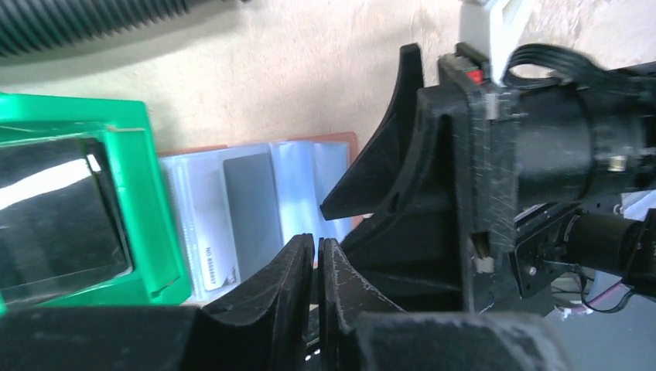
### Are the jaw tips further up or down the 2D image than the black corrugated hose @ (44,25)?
Down

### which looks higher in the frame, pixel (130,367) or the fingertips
The fingertips

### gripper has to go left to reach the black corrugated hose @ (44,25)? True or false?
True

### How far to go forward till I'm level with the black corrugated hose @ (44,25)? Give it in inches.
3.3

